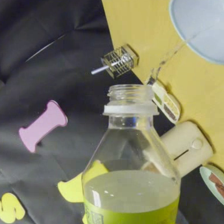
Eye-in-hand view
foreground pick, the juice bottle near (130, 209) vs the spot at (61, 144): The juice bottle near (130, 209).
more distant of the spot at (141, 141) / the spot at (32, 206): The spot at (32, 206).
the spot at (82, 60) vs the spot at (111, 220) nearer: The spot at (111, 220).
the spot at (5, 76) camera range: 37.6 inches.
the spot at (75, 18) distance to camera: 34.8 inches.
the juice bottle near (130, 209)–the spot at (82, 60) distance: 35.5 inches.
